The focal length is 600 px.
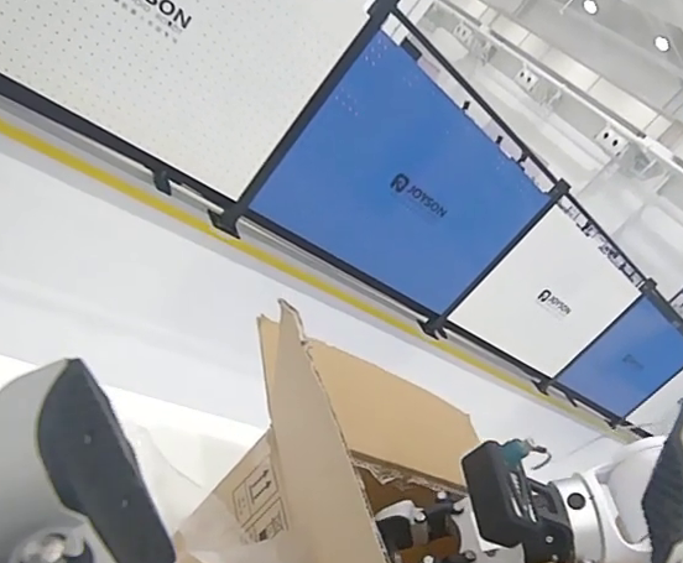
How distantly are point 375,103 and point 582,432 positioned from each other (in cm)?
306.7

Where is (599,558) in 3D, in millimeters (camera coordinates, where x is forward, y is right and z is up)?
(416, 200, -213)

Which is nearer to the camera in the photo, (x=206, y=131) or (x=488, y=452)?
(x=488, y=452)

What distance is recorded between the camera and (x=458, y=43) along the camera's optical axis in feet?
23.079

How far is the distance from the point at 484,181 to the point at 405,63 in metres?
0.767

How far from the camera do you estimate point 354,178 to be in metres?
2.874

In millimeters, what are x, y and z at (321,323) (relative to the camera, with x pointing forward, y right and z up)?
(2706, -88, -192)

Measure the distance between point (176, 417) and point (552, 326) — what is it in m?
3.749

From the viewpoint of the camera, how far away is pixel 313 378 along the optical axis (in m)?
0.311

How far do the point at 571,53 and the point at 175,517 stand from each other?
7.675m

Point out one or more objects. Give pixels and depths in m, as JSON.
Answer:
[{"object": "box", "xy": [312, 517], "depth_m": 0.320}]

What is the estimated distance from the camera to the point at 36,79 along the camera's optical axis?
224.7cm

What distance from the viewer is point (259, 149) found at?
104.50 inches

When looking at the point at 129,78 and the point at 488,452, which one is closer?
the point at 488,452

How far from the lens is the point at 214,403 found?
5.796ft

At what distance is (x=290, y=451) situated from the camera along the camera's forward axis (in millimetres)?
363

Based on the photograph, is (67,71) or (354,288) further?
(354,288)

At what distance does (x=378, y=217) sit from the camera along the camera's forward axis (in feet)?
9.967
